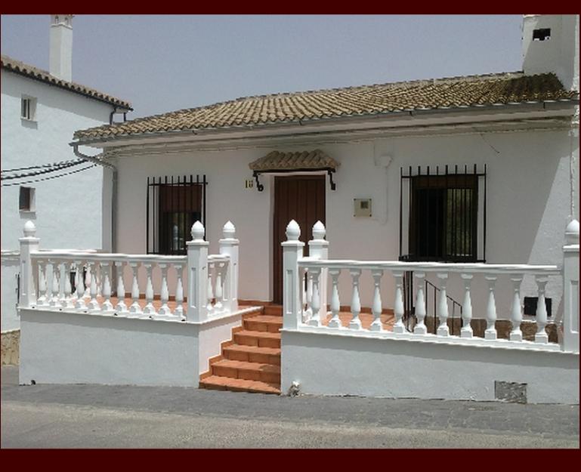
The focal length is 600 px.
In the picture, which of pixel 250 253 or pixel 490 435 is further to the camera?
pixel 250 253

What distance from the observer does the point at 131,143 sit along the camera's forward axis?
35.9 feet

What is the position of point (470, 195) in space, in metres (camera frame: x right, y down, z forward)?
(2.59, -0.58, 8.72)

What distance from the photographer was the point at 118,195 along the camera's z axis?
453 inches

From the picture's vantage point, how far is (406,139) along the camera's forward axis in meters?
9.02

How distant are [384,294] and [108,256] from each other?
4.19 m

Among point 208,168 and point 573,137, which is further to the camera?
point 208,168

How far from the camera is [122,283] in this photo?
895 centimetres

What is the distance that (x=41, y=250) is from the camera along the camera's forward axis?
10.1 meters

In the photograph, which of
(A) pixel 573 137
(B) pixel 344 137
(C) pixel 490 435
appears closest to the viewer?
(C) pixel 490 435

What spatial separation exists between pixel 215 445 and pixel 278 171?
5131 millimetres

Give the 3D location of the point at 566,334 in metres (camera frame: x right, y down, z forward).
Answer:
(2.83, 1.01, 6.20)

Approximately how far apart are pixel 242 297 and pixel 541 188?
16.5 ft

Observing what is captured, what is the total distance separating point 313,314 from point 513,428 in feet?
9.02

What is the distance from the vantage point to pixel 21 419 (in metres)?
6.94

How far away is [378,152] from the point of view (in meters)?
9.26

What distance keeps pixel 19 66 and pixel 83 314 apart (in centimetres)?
1039

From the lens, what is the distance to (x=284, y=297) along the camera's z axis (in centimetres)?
766

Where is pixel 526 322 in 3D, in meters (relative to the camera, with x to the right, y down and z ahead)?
(3.22, 1.18, 8.25)

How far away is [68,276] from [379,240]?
4.90 metres

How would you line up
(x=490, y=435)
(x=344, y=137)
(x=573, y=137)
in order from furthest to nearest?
(x=344, y=137)
(x=573, y=137)
(x=490, y=435)

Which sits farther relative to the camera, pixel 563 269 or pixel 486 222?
pixel 486 222

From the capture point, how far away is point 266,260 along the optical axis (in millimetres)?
10164
